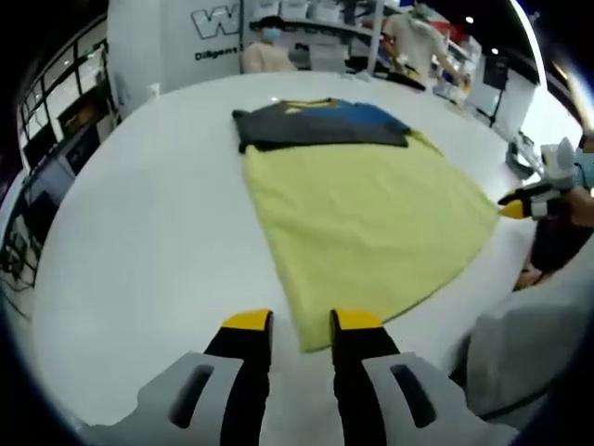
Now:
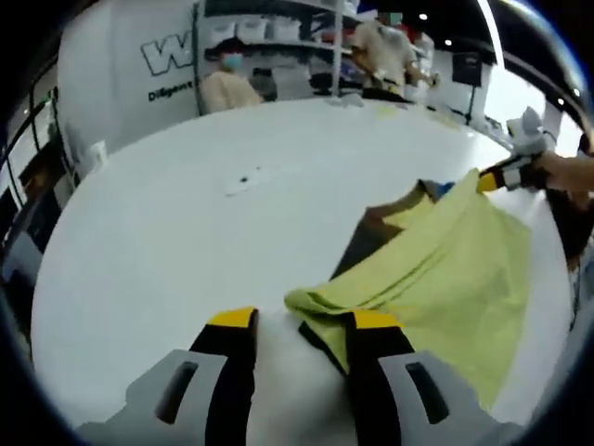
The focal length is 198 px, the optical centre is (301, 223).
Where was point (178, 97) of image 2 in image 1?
[223, 59]
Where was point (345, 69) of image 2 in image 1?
[385, 55]
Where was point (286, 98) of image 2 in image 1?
[316, 70]
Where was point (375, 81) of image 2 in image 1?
[397, 66]
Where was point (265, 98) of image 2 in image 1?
[299, 68]
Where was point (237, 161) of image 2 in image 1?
[243, 96]
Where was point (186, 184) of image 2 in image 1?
[212, 103]
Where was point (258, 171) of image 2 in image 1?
[251, 99]
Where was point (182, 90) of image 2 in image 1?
[227, 54]
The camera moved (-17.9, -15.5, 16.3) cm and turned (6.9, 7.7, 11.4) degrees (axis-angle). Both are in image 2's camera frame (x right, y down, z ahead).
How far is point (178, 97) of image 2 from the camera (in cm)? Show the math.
In image 1: (223, 59)
Lens distortion: too large to triangulate
Depth by eye ≈ 155.7 cm
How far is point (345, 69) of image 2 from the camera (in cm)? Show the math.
In image 1: (385, 55)
Lens distortion: too large to triangulate
Depth by eye ≈ 230.9 cm
